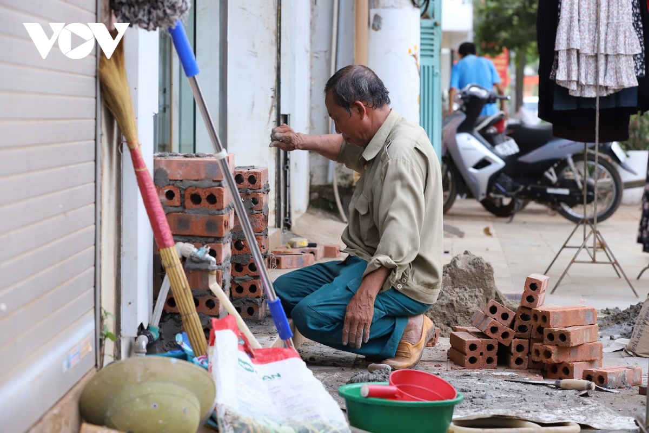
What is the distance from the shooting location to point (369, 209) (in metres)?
7.14

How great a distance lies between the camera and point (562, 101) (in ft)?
37.0

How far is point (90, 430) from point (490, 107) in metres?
19.0

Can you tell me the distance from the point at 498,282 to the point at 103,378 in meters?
7.50

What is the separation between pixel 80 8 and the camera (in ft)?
15.6

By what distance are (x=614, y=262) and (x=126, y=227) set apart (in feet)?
23.3

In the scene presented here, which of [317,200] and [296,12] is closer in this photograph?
[296,12]

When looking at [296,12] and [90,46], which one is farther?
[296,12]

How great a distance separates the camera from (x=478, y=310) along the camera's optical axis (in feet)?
25.5

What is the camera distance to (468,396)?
20.9ft

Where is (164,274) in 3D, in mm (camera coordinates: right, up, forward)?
(-682, -246, 6309)

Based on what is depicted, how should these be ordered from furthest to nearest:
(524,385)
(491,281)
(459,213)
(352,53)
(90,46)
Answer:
1. (459,213)
2. (352,53)
3. (491,281)
4. (524,385)
5. (90,46)

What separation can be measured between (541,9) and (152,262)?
598cm

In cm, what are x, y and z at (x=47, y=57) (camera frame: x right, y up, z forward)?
(-81, 47, 434)

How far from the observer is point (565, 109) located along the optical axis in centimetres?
1126

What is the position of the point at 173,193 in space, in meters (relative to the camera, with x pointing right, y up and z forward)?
(-0.63, 0.10, 6.17)

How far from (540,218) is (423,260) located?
1367cm

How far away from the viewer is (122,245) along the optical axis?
5.70 meters

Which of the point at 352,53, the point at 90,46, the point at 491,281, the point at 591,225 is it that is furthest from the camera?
the point at 352,53

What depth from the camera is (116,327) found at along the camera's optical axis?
18.7 feet

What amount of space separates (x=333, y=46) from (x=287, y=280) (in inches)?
331

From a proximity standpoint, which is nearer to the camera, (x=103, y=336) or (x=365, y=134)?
(x=103, y=336)

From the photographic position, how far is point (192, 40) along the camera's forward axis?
9.93 meters
